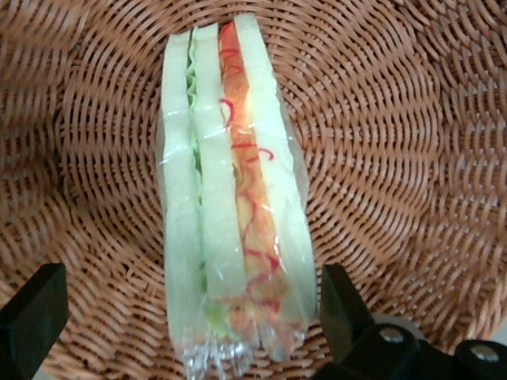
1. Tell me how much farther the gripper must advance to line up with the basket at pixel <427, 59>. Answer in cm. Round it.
~9 cm
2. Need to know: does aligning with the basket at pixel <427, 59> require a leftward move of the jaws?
no
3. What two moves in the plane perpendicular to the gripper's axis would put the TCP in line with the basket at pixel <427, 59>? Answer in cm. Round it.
right by 12 cm / up by 8 cm
